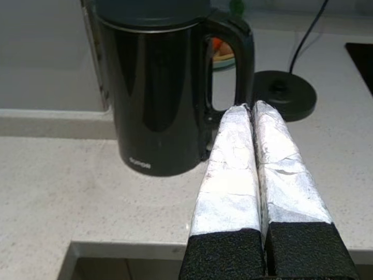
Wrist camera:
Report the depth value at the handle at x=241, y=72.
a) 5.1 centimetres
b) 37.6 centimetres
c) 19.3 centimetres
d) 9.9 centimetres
b) 37.6 centimetres
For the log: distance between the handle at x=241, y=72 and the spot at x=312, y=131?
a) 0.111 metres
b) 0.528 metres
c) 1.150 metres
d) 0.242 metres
d) 0.242 metres
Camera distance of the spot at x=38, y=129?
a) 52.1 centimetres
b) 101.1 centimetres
a) 52.1 centimetres
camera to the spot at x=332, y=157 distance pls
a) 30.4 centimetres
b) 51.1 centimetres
b) 51.1 centimetres
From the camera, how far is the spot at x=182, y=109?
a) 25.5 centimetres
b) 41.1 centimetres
b) 41.1 centimetres
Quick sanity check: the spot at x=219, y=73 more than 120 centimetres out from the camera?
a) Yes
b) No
b) No
